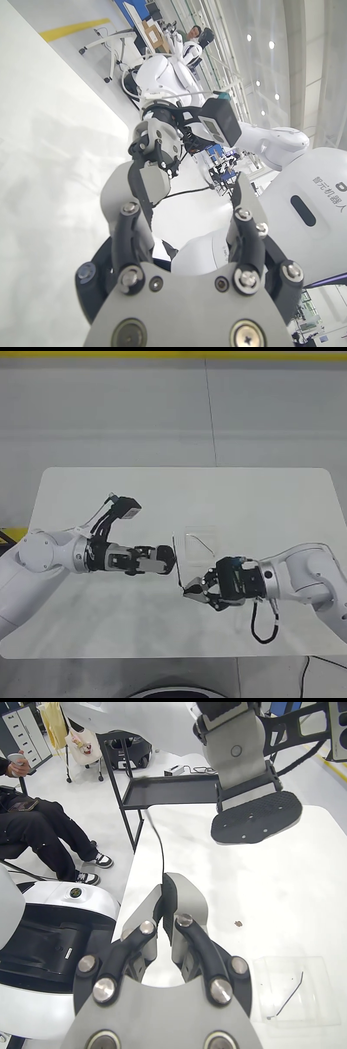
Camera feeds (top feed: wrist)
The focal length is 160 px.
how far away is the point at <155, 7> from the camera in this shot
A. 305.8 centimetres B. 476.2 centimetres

A. 305.8 centimetres

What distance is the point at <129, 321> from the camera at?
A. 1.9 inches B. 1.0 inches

A. 1.9 inches

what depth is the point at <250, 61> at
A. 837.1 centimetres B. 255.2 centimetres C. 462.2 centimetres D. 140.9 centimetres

C. 462.2 centimetres

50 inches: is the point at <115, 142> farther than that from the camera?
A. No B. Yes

A. No

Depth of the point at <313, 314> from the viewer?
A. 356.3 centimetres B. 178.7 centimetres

A. 356.3 centimetres

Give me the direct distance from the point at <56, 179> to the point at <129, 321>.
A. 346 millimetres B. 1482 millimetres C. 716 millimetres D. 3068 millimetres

A. 346 millimetres

